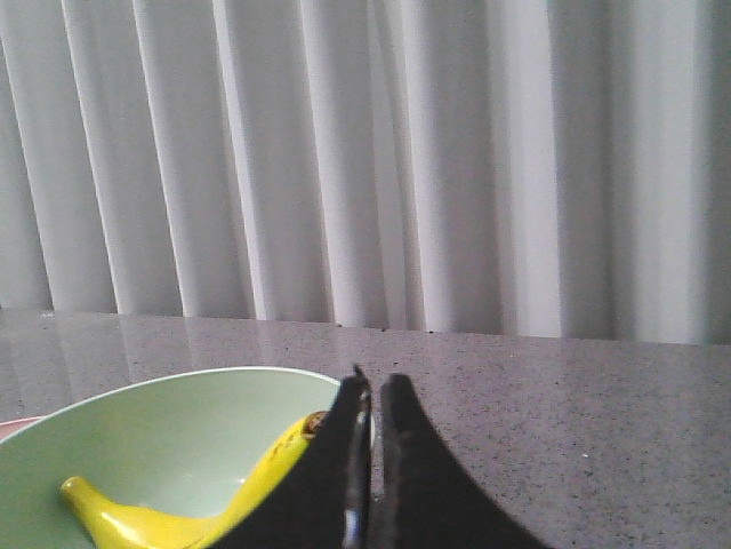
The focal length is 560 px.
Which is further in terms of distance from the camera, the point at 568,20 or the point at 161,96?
the point at 161,96

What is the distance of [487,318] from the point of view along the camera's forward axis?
70.4 cm

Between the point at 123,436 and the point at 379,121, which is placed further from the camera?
the point at 379,121

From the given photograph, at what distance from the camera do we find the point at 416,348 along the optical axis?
0.647 meters

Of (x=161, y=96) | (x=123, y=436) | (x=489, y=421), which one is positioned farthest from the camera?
(x=161, y=96)

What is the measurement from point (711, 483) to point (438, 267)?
0.392 metres

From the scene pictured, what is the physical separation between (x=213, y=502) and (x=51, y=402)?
0.349 metres

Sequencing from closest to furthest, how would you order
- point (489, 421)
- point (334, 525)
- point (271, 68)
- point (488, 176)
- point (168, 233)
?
1. point (334, 525)
2. point (489, 421)
3. point (488, 176)
4. point (271, 68)
5. point (168, 233)

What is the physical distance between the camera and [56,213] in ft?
3.118

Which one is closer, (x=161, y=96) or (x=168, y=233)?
(x=161, y=96)

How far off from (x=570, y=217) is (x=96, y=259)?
75.4cm

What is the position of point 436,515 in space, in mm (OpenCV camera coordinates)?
(8, 30, 67)

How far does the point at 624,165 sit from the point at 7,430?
636mm

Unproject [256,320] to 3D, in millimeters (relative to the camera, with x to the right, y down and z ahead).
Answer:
(-167, 86, 825)

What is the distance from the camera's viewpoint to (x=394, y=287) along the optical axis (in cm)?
75.7

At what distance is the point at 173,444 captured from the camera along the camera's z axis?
34.2 cm

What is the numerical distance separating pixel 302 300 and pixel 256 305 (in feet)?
0.245

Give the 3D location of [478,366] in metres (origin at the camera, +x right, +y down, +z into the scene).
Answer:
(0.111, 0.107, 0.577)

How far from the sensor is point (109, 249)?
0.915 metres

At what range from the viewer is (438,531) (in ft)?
0.210

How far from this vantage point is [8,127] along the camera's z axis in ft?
3.138

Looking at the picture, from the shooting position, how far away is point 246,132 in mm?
756

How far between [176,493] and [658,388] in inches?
15.73
